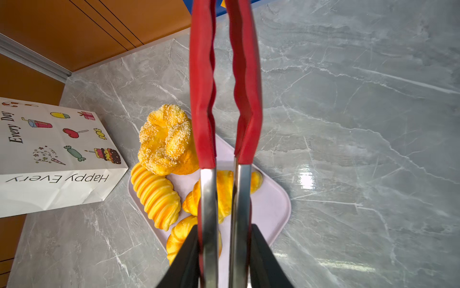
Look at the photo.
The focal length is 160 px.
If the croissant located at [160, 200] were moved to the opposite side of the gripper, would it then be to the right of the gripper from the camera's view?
yes
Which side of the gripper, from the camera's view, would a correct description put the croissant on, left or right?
left
